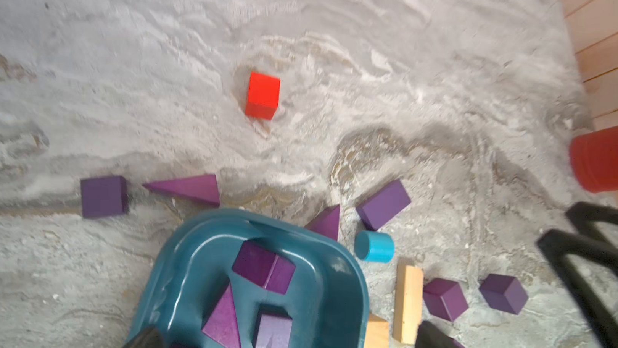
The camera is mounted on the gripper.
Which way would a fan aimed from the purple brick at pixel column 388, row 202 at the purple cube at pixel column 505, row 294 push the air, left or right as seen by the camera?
Right.

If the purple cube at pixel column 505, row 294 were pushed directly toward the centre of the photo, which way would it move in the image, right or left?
Left.

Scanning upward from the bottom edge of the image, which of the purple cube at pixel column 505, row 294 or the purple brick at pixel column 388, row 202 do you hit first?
The purple cube.

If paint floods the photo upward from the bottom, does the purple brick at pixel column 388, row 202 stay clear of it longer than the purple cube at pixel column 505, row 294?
Yes.

